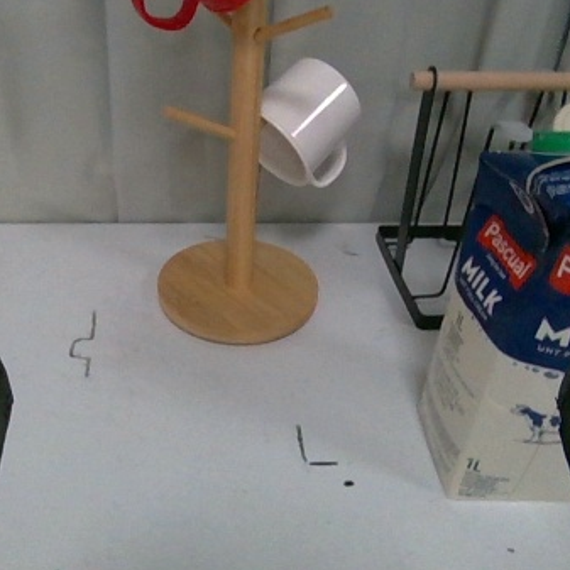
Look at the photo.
What is the separation between the fingertips and the milk seen at column 530, row 318 (cm)? -> 24.4
